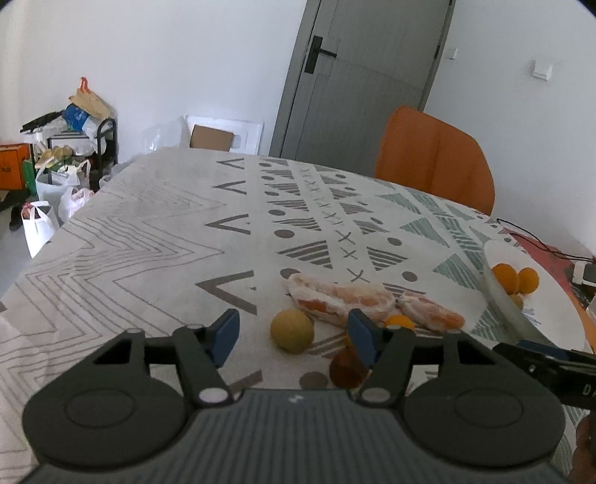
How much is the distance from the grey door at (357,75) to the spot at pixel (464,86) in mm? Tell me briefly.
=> It's about 626 millimeters.
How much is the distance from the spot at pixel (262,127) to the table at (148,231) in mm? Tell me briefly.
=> It's about 1449 millimeters.
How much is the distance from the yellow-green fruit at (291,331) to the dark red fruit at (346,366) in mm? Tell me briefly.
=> It's about 39 millimeters.
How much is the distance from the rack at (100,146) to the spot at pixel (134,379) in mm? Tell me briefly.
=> It's about 1701 millimeters.
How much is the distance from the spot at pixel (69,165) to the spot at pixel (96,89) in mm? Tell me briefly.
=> It's about 538 millimeters.
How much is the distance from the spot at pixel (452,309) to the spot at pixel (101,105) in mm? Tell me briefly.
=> It's about 1821 millimeters.
